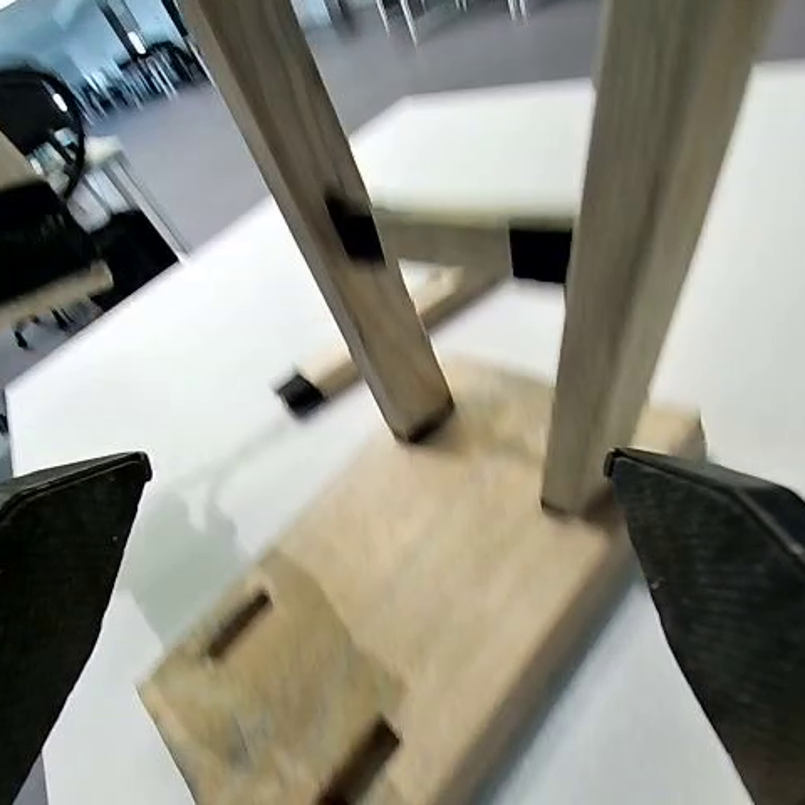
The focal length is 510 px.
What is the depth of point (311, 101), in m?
0.161
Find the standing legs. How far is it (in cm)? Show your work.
Location: (336, 250)
Edges: (287, 224), (363, 185)
Apparent span = √((363 − 287)² + (224 − 185)²) = 85 px
Physical span ≈ 3.1 cm
Depth = focal length × physical span ÷ apparent span = 510 × 3.1 ÷ 85 = 18.6 cm
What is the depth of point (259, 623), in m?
0.222
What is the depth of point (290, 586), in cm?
22.9
